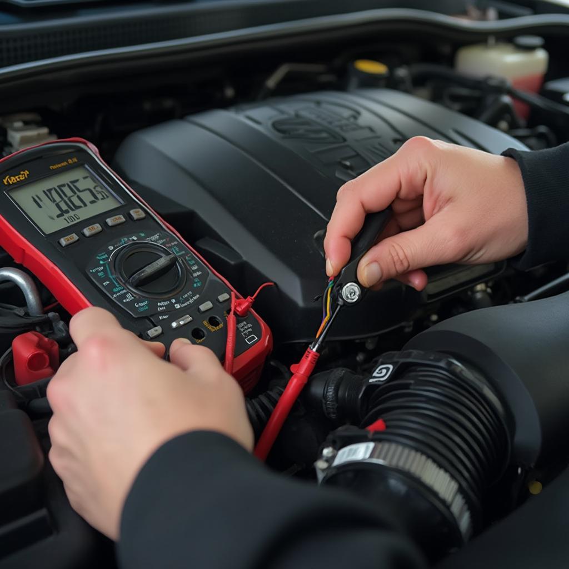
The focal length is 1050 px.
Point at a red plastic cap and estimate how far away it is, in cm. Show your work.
Pixel: (34, 357)
Opposite edges: (25, 384), (41, 334)
Apparent span = √((41 - 25)² + (384 - 334)²) = 52 px
Actual span ≈ 3.8 cm
Distance from the camera = focal length × actual span / apparent span = 1050 × 3.8 / 52 = 76.7 cm
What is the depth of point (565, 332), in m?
0.727
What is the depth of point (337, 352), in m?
0.838
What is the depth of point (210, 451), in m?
0.589
